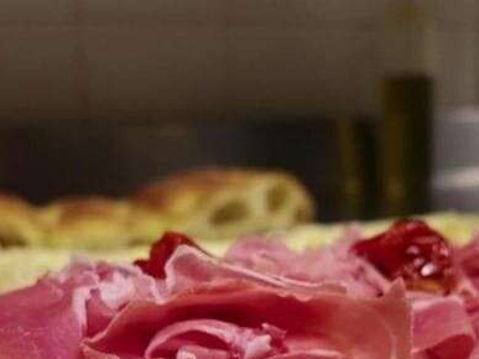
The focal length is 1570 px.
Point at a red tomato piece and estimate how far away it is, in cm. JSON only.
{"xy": [411, 256], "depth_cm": 55.3}
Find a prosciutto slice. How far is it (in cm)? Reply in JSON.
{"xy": [270, 341], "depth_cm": 48.4}
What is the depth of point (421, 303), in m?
0.523
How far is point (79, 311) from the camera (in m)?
0.482
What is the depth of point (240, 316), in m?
0.491
